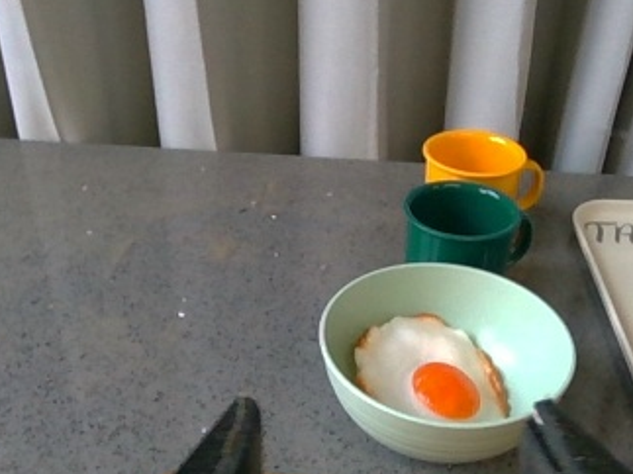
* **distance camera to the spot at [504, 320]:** 44 centimeters.
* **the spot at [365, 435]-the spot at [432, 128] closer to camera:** The spot at [365, 435].
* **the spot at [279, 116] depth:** 74 centimeters.
